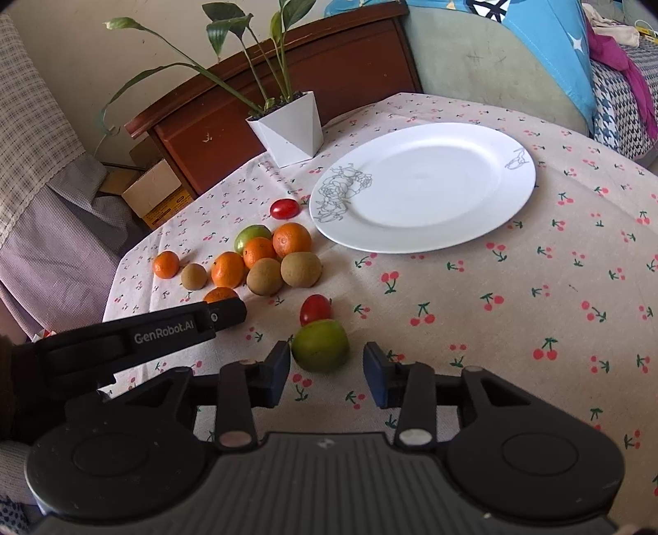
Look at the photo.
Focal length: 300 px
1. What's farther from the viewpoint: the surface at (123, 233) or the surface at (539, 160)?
the surface at (123, 233)
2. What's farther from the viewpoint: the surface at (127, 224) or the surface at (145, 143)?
the surface at (145, 143)
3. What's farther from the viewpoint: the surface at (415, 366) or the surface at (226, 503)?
the surface at (415, 366)
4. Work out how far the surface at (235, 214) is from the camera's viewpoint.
approx. 36.1cm
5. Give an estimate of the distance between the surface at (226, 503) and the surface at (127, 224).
approx. 64.7cm
